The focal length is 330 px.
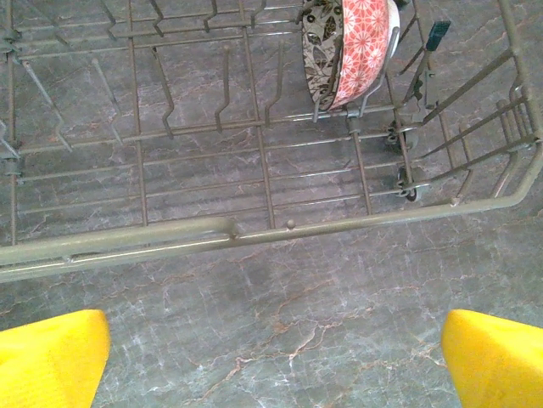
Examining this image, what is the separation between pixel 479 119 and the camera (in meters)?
0.359

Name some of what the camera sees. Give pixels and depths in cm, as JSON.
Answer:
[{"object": "dark flowery bowl", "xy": [316, 53], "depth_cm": 31.8}, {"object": "dish rack", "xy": [170, 237], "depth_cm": 11.9}, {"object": "pink-red bowl", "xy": [363, 47], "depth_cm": 22.3}]

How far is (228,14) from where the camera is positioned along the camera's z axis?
36.4 cm

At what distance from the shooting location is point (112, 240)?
4.57 inches

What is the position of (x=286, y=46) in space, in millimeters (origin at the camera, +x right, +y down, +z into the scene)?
(12, -169, 361)

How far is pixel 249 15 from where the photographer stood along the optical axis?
0.366 m

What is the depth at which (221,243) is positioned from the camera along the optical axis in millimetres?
170

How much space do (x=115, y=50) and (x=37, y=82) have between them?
3.22 inches

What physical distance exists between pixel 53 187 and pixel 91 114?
0.267 ft

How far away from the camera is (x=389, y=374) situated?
0.997 ft

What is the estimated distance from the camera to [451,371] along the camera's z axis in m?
0.090

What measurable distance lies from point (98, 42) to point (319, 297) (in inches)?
13.70

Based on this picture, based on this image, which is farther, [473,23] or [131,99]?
[473,23]

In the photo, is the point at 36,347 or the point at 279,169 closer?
the point at 36,347

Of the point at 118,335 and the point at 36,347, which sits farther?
the point at 118,335

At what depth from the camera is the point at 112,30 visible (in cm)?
35.2

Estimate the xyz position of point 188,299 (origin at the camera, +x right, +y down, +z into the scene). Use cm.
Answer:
(-8.0, 9.1, 30.6)

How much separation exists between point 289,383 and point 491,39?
1.412ft
